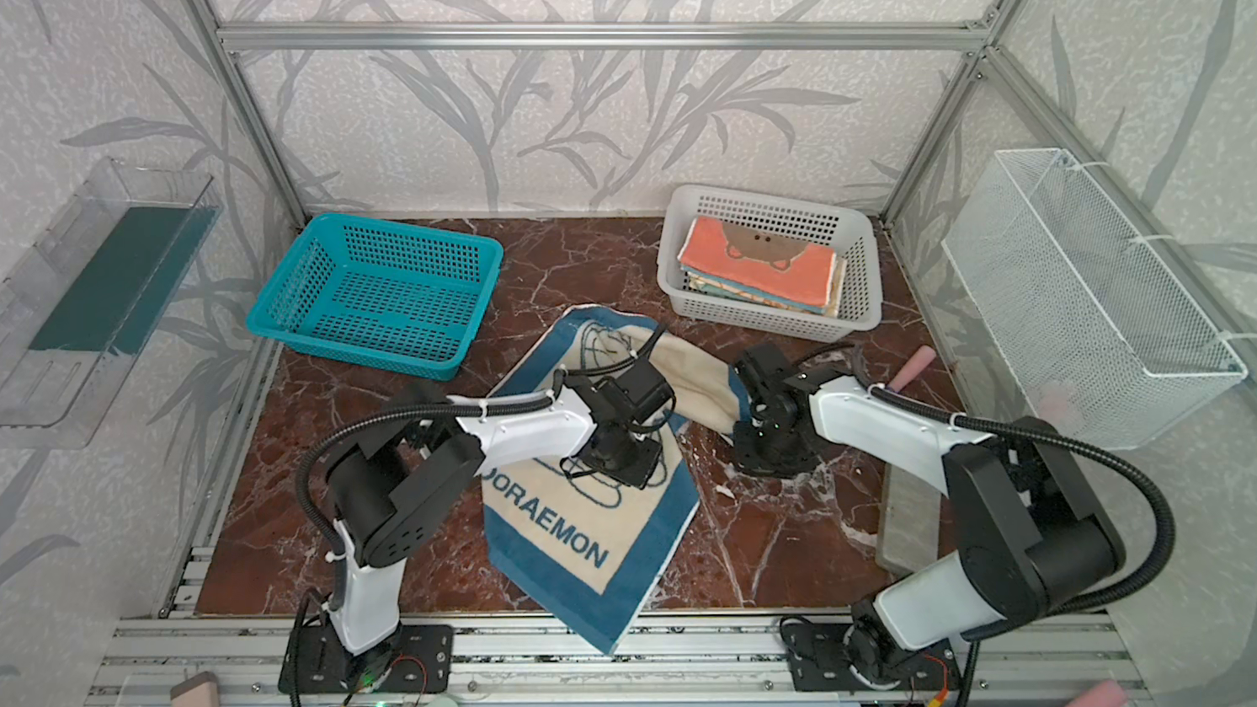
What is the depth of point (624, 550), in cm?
84.0
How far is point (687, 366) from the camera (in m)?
0.972
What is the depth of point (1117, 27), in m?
0.779
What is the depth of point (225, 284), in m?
1.040
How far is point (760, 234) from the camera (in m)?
1.147
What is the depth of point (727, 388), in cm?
95.4
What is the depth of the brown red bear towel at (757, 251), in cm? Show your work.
Endpoints: (679, 226), (835, 276)
Actual size ≈ 28.0 cm
Apparent size = √((835 − 679)² + (276 − 226)²) = 164 px
Focal length ≈ 620 px
Distance = focal length × actual size / apparent size = 620 × 28.0 / 164 = 105.9 cm
